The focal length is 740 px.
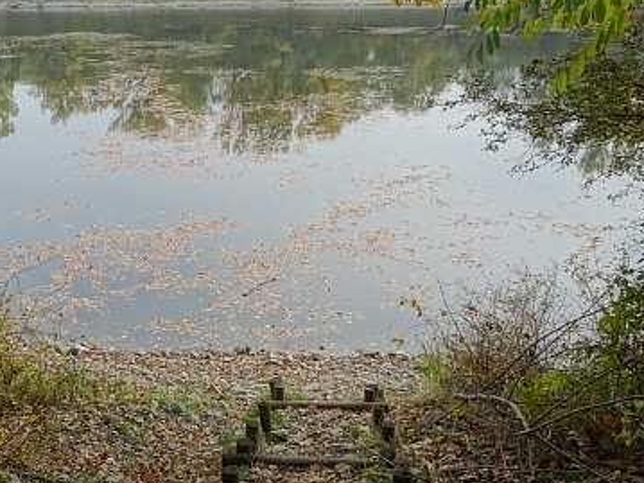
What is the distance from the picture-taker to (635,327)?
5.39m

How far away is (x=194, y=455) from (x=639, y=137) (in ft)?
14.5

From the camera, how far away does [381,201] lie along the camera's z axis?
16.3 metres

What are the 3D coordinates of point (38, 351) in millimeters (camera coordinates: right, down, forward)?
(-3622, 1404, 9188)

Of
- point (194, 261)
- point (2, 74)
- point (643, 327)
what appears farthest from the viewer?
point (2, 74)

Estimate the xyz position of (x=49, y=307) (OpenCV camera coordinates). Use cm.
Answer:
(-429, 105, 1132)

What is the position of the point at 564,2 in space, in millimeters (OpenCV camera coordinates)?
(675, -675, 2195)

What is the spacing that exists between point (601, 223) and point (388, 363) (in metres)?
6.59

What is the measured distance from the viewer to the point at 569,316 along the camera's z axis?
32.7 ft

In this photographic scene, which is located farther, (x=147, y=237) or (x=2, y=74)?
(x=2, y=74)

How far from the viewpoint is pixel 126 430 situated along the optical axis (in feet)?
22.7

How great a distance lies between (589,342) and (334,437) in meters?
2.36

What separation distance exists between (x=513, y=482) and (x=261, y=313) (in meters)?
6.80

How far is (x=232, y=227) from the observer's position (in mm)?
14809

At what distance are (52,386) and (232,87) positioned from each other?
21985 millimetres

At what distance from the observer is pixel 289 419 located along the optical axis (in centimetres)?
737

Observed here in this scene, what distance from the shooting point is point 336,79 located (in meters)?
29.5

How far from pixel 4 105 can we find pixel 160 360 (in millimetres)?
17666

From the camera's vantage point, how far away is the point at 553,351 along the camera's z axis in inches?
298

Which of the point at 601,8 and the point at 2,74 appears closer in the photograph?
the point at 601,8

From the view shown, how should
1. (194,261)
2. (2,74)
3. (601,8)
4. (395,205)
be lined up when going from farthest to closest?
(2,74) > (395,205) > (194,261) > (601,8)

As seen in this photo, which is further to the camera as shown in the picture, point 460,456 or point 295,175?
point 295,175

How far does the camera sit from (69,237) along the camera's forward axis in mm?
13802
